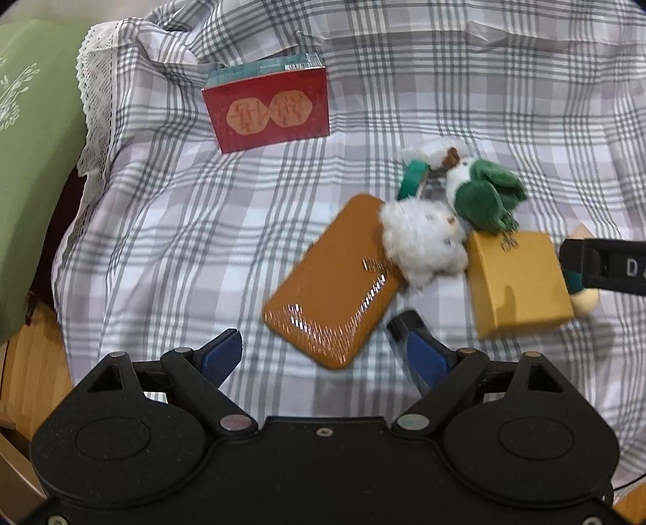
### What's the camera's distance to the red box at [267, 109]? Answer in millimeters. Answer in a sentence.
The range from the camera to the red box at [267, 109] is 304 millimeters.

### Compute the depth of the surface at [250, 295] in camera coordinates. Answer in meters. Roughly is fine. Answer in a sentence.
The distance between the lens and the surface at [250, 295] is 0.25 meters.

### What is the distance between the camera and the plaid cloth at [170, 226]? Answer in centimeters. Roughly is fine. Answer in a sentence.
Relative to the camera, the plaid cloth at [170, 226] sits at a depth of 28 centimeters.

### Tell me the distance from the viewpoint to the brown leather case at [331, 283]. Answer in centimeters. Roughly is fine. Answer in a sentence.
In camera coordinates, the brown leather case at [331, 283] has a depth of 23 centimeters.

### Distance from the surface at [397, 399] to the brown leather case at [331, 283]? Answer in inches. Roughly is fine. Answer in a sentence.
The actual distance between the brown leather case at [331, 283] and the surface at [397, 399] is close to 4 inches.

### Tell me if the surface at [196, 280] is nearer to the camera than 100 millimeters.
nope

